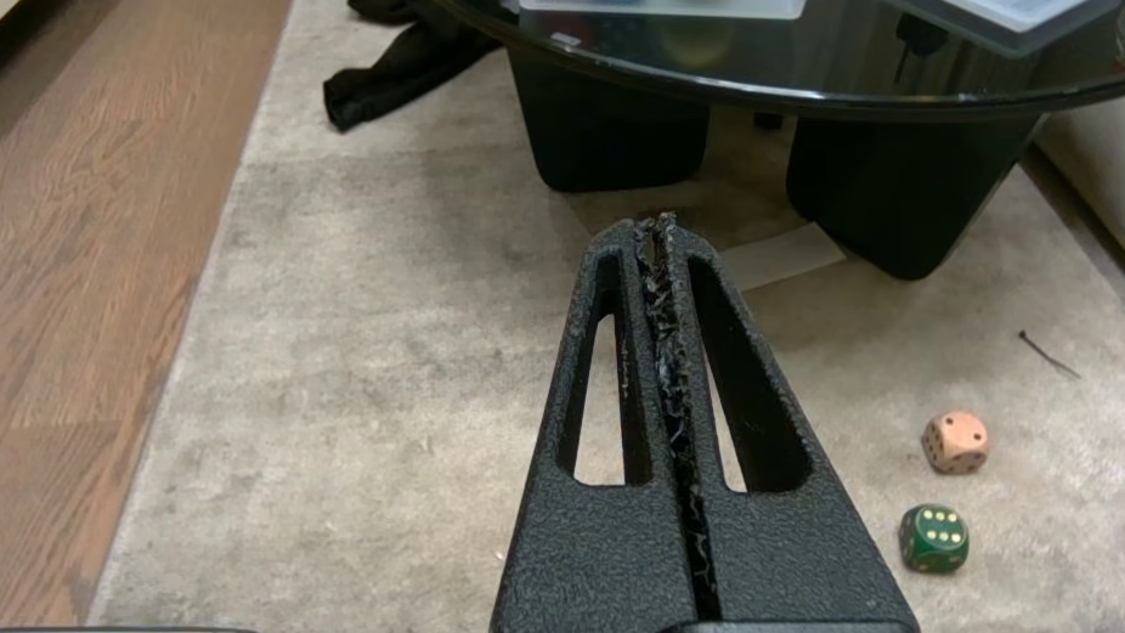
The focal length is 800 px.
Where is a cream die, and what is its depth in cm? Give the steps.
Pixel: (954, 442)
Edge pixels: (925, 456), (986, 432)
Span in the image = sqrt((986 - 925)^2 + (456 - 432)^2) = 66 px
Real span: about 6.4 cm
Depth = focal length * real span / span in the image = 800 * 6.4 / 66 = 77.6 cm
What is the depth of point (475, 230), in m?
1.092
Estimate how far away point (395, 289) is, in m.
1.012
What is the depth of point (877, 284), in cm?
101.2
